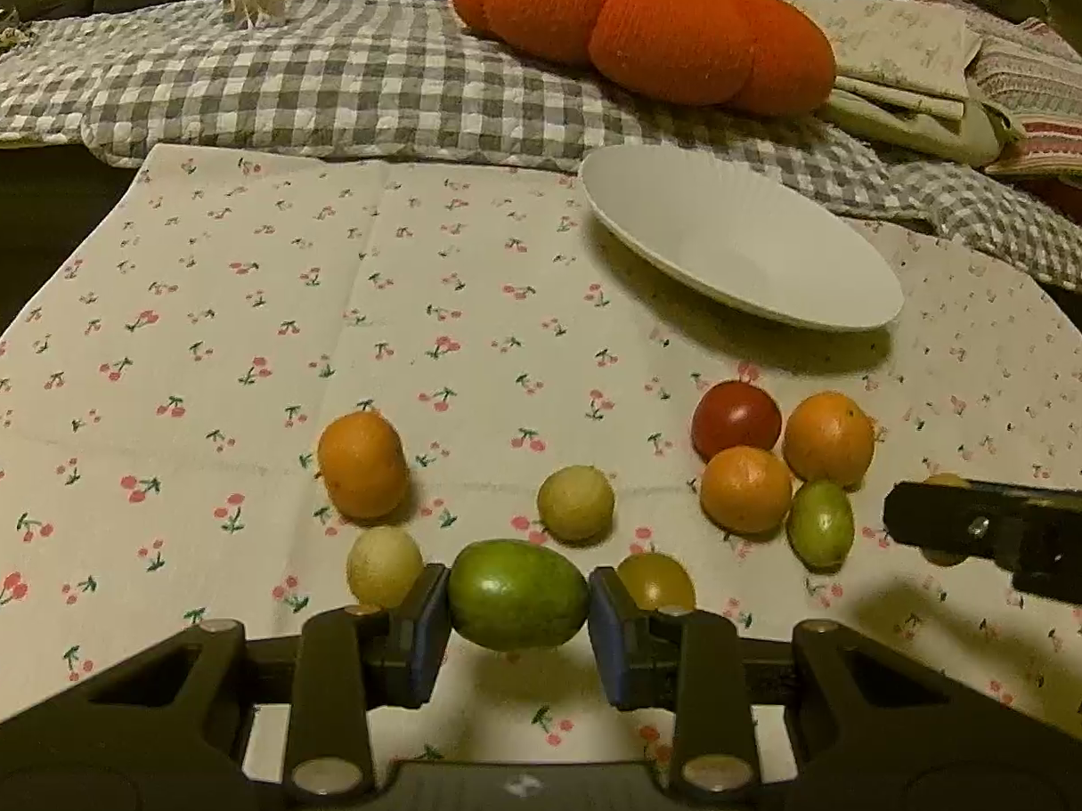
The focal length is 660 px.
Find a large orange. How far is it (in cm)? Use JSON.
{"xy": [359, 450], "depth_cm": 21.4}
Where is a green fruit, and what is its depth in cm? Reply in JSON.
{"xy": [517, 596], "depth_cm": 13.9}
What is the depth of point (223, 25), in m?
0.551
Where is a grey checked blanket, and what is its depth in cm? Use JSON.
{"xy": [363, 73], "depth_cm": 44.2}
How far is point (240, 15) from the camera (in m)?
0.523
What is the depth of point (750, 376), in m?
0.324
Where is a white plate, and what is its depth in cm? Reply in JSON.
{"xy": [735, 234], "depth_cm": 42.7}
